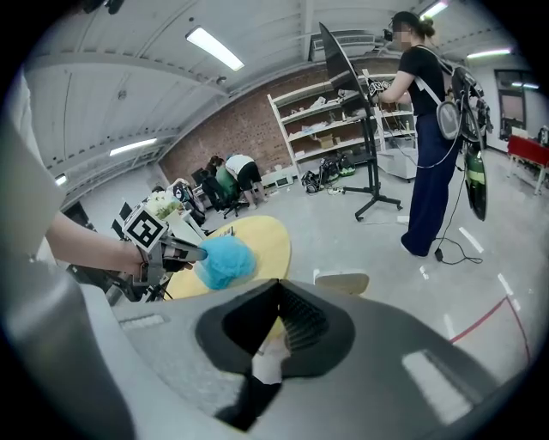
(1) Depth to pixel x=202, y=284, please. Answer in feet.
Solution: Around 1.3 ft.
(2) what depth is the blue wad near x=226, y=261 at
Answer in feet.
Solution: Around 1.1 ft.
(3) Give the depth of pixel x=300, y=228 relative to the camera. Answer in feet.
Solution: Around 5.3 ft.
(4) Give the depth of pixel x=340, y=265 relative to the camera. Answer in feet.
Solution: Around 3.3 ft.
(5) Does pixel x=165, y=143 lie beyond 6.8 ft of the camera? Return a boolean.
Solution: True
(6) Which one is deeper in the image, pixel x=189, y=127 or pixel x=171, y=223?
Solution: Pixel x=189, y=127.
